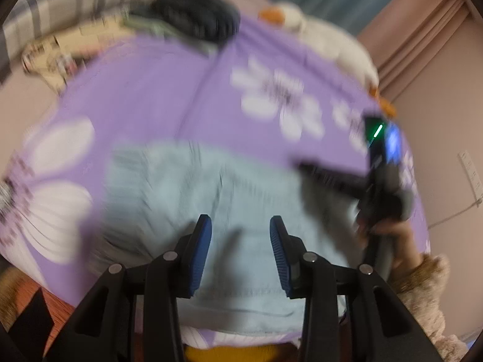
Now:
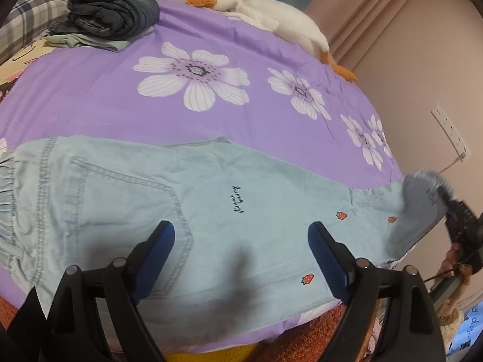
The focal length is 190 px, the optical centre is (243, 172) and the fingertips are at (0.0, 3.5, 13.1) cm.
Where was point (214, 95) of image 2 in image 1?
[301, 122]
